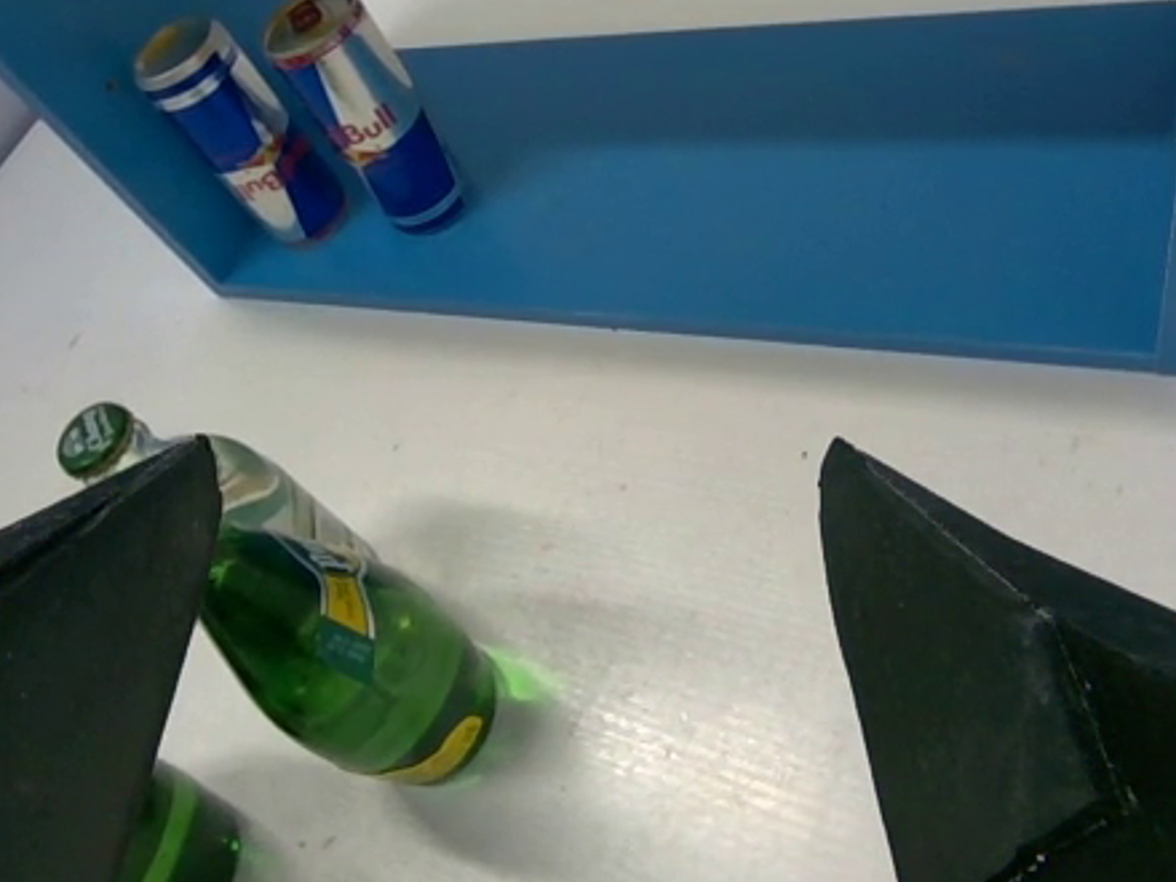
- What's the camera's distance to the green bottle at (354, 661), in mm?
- The depth is 345 mm.
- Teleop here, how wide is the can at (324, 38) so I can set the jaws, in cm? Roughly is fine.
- Just about 5 cm.
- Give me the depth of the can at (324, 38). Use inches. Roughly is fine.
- Maybe 19 in.
